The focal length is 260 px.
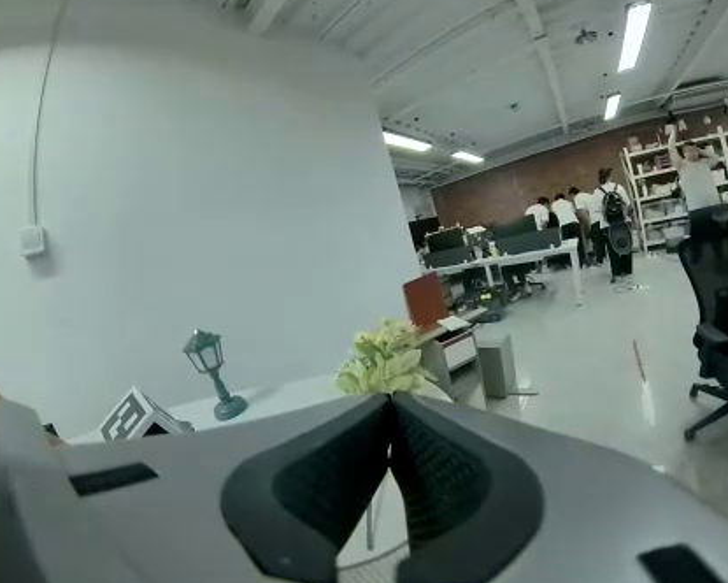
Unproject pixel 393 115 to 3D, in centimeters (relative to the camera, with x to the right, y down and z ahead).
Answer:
(30.1, -204.0, 267.5)

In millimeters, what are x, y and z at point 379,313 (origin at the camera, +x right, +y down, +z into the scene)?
(94, 134, 1617)

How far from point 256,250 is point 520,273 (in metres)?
3.612

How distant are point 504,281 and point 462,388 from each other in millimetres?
2593

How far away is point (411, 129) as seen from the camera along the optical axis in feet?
10.759

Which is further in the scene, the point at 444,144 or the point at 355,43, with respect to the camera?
the point at 444,144

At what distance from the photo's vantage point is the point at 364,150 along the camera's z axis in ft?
5.445

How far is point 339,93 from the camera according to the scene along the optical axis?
154.0cm

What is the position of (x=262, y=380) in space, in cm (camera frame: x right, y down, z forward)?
(-43.8, 38.0, 110.7)

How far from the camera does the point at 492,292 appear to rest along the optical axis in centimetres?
308.4

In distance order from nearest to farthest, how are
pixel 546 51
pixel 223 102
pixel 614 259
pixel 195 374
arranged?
1. pixel 195 374
2. pixel 223 102
3. pixel 546 51
4. pixel 614 259

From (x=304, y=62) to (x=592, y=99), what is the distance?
446.4 centimetres

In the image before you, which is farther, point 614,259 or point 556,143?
point 556,143

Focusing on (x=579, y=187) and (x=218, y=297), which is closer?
(x=218, y=297)

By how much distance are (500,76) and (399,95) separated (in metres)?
1.196

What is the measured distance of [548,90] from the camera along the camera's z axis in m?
2.417

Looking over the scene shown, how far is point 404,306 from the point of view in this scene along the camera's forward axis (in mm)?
1778

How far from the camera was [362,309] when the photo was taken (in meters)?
1.532

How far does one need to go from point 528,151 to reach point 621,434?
458.5cm

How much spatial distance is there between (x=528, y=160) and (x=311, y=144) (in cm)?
428.9

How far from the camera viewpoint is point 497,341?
1780 mm

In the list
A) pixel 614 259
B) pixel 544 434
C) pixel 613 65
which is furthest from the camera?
pixel 614 259

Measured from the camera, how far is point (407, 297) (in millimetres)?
1782
